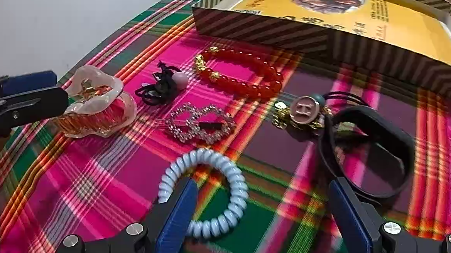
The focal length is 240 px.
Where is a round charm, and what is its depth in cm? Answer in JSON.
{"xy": [306, 108], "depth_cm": 15.4}
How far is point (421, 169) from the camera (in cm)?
13.2
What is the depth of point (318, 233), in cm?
11.4
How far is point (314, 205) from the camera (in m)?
0.125
